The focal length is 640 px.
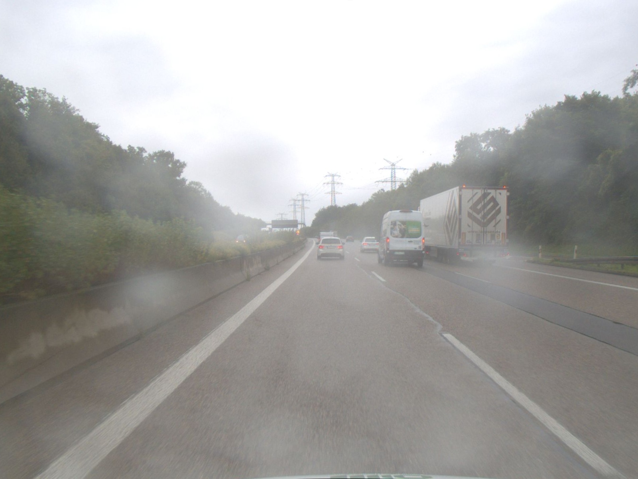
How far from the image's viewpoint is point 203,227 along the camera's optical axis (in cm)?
1558

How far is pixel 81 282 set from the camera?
801cm

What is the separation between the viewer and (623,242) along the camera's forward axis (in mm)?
51294

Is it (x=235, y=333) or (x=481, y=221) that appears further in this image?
(x=481, y=221)

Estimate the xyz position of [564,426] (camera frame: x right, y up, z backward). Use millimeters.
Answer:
(2034, -1477, -5253)

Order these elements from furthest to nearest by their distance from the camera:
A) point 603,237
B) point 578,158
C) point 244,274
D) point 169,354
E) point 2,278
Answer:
point 578,158 > point 603,237 > point 244,274 > point 169,354 > point 2,278

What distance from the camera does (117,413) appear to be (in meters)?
5.69

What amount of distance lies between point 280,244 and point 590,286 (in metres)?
22.5

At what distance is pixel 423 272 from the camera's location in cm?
3178

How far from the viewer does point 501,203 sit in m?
31.7

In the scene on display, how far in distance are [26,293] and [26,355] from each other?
569mm

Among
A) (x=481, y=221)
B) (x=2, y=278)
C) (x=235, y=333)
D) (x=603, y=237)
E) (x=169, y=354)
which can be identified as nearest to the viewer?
(x=2, y=278)

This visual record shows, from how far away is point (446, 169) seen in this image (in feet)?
104

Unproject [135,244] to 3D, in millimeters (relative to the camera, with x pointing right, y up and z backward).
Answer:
(-2733, -71, -9730)

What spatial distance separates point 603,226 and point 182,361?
52720 mm

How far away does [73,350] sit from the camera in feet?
24.0

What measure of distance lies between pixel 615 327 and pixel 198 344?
283 inches

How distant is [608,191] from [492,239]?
26066 millimetres

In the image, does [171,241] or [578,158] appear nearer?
[171,241]

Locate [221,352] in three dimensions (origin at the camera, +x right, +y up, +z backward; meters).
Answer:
(-1.30, -1.44, -8.65)

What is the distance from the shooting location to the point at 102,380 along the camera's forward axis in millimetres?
6960

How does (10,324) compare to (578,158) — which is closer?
(10,324)

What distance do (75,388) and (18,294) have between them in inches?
41.0
